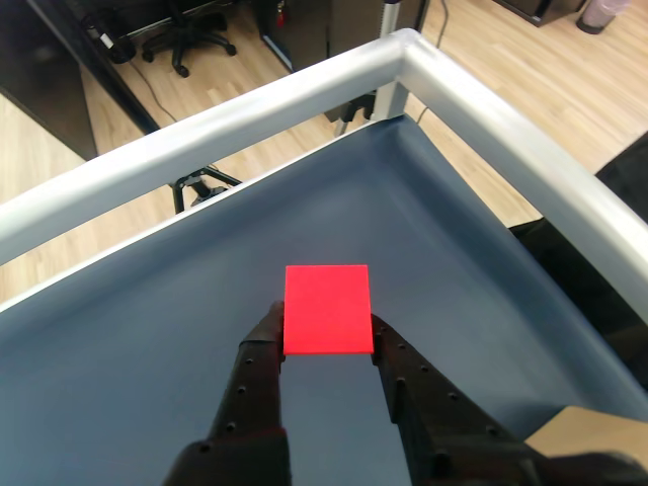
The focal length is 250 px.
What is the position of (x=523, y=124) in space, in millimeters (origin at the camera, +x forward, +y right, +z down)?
(184, 155, -89)

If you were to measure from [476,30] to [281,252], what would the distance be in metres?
2.039

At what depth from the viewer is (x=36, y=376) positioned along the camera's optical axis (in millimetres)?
222

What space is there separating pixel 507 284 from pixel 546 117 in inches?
59.83

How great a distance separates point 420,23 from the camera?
103.5cm

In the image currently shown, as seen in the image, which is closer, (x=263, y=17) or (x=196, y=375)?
(x=196, y=375)

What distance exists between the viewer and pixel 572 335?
213mm

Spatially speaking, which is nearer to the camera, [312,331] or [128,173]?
[312,331]

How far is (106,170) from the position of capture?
187 mm

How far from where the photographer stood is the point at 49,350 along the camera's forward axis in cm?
22.9

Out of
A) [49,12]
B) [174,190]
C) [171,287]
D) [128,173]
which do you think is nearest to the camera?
[128,173]

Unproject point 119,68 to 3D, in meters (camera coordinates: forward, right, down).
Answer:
(1.527, -1.221, -1.087)

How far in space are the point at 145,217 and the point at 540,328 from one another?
1.312 m

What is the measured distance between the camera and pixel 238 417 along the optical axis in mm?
70

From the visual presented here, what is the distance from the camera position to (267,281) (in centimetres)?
24.5

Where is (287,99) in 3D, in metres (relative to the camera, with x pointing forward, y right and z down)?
(0.207, -0.025, -0.119)

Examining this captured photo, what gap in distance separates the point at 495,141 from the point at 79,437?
414mm

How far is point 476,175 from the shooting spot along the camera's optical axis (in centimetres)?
111.5

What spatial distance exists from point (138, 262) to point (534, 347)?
1.246ft

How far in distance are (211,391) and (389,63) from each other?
33.3cm

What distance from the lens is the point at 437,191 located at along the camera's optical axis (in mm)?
271

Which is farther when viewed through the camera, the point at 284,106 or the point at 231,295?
the point at 231,295

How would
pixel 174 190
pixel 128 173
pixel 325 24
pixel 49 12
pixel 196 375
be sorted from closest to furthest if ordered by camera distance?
pixel 128 173 < pixel 196 375 < pixel 49 12 < pixel 174 190 < pixel 325 24
